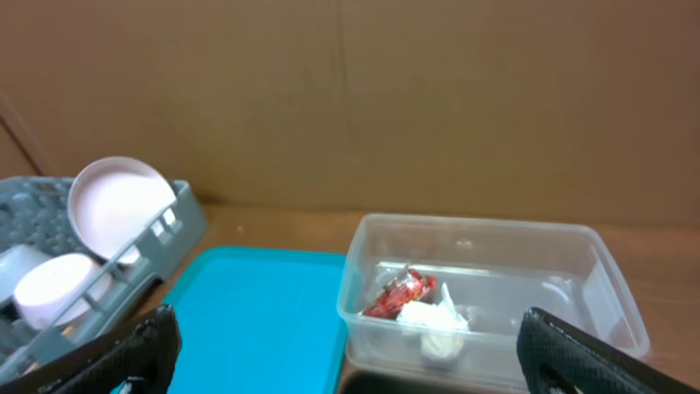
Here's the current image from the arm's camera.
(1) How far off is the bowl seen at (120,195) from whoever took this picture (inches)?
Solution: The depth is 23.9 inches.
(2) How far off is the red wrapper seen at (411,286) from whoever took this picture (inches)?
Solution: The depth is 20.4 inches.
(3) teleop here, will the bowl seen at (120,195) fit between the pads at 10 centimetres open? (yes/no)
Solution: no
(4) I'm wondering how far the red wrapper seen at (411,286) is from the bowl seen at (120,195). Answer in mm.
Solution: It comes to 509 millimetres.
